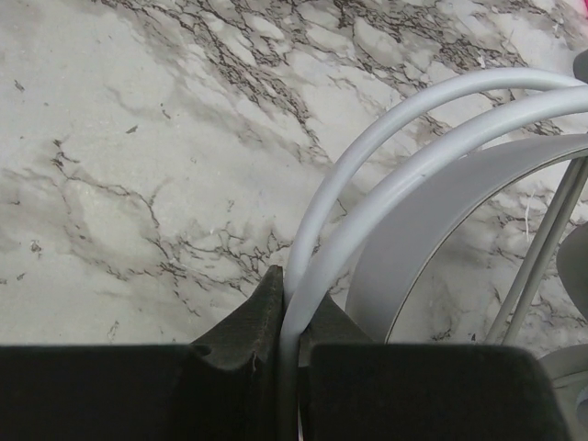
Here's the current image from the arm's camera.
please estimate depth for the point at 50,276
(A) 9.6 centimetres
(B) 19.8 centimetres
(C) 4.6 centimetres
B
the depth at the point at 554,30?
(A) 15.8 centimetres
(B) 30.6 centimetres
B
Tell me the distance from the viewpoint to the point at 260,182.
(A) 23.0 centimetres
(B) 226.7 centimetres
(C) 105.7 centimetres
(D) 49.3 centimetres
A
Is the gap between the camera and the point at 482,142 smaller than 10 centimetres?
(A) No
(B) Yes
B
